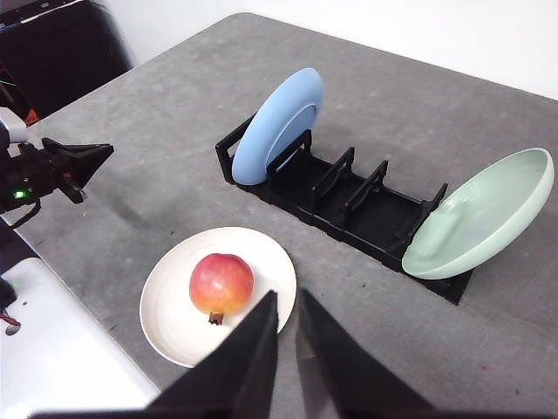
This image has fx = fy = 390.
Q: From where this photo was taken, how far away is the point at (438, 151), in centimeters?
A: 65.7
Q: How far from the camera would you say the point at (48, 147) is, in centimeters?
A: 51.5
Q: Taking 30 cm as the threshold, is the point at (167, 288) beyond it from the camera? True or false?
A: True
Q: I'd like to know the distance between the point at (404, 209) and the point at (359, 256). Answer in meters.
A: 0.102
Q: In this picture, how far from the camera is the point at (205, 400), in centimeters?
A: 6.8
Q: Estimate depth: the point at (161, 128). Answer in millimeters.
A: 775
